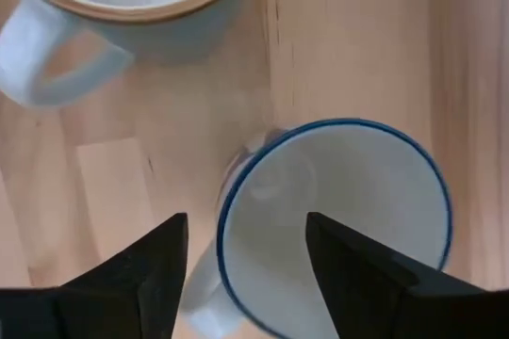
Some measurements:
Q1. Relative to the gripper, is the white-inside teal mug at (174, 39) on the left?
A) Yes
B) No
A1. A

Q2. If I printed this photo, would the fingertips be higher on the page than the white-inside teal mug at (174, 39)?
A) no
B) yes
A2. A

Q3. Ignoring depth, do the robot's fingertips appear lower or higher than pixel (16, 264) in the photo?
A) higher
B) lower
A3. A

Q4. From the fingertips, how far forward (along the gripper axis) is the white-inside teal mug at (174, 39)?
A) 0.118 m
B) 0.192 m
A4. A

